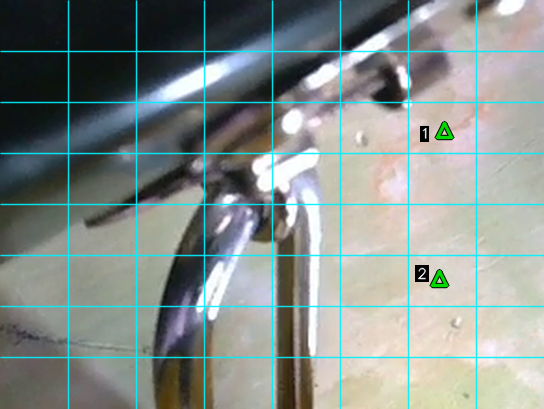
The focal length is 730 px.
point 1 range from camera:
0.134 meters
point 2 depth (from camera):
0.128 meters
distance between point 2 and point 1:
0.027 meters
